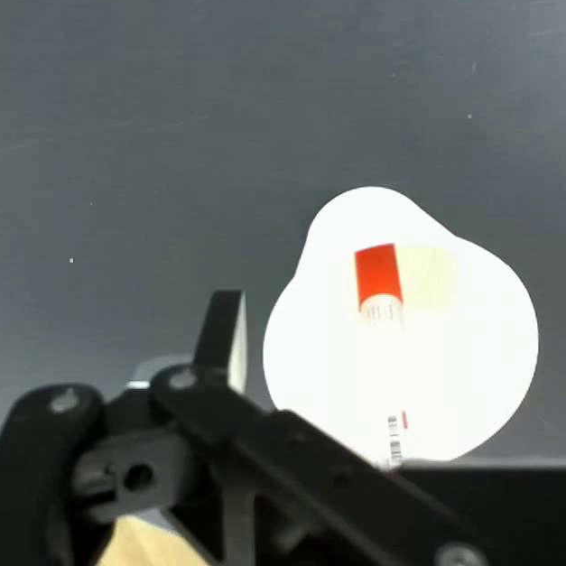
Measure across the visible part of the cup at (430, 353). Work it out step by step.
Physical size ≈ 8.9 cm
Edge pixels: (294, 275), (519, 404)
Apparent size = √((519 − 294)² + (404 − 275)²) = 259 px
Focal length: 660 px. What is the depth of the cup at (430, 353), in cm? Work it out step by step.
Depth = focal length × physical size ÷ apparent size = 660 × 8.9 ÷ 259 = 22.7 cm
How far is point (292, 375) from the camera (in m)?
0.229
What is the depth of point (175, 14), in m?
0.285
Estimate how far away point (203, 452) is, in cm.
10.0
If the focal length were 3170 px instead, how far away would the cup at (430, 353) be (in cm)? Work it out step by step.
Depth = focal length × physical size ÷ apparent size = 3170 × 8.9 ÷ 259 = 108.9 cm
